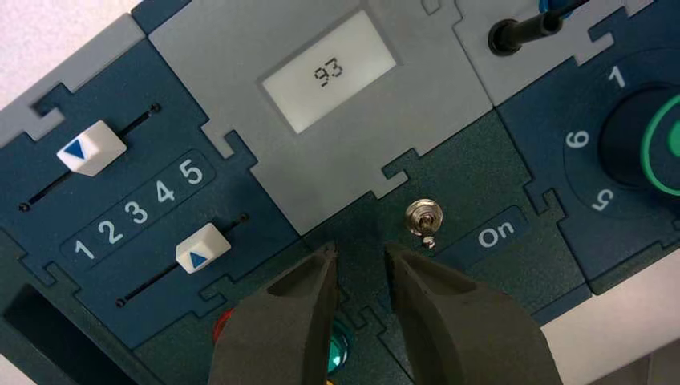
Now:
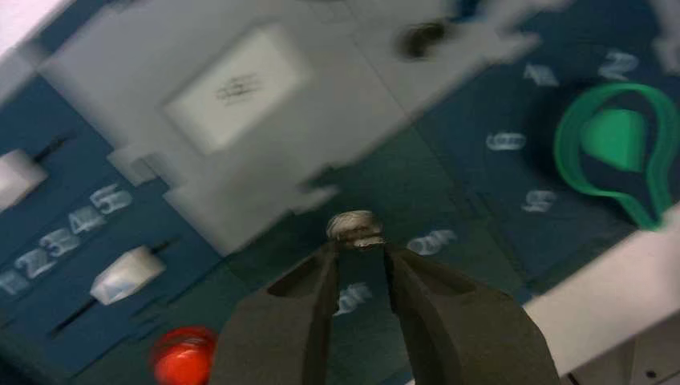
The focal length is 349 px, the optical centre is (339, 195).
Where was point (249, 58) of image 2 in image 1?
[351, 40]
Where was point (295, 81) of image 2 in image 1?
[392, 66]
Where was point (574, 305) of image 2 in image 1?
[604, 312]
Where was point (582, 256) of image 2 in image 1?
[642, 257]
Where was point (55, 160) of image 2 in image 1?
[151, 127]
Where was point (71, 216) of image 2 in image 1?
[159, 183]
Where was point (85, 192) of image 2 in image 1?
[175, 160]
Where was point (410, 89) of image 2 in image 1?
[499, 83]
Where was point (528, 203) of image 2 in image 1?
[599, 201]
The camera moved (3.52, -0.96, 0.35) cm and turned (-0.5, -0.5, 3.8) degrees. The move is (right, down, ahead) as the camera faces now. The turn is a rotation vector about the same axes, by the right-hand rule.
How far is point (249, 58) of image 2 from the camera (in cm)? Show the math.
Match in image 1: (351, 40)
Lens distortion: small
Without the rotation = (351, 40) rotated by (0.5, 0.5, -3.8) degrees = (344, 36)
Disparity in x = 344 - 249 = 95 px
Pixels from centre = 344 - 339 = 5 px
Depth = (focal length * move right - pixels from centre * move ahead) / disparity = (349 * 3.52 - 5 * 0.35) / 95 = (1228.48 - 1.75) / 95 = 1226.73 / 95 = 12.9 cm
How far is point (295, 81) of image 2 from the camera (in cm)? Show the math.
Match in image 1: (392, 66)
Lens distortion: small
Without the rotation = (392, 66) rotated by (0.5, 0.5, -3.8) degrees = (386, 59)
Disparity in x = 386 - 295 = 91 px
Pixels from centre = 386 - 339 = 47 px
Depth = (focal length * move right - pixels from centre * move ahead) / disparity = (349 * 3.52 - 47 * 0.35) / 91 = (1228.48 - 16.45) / 91 = 1212.03 / 91 = 13.3 cm
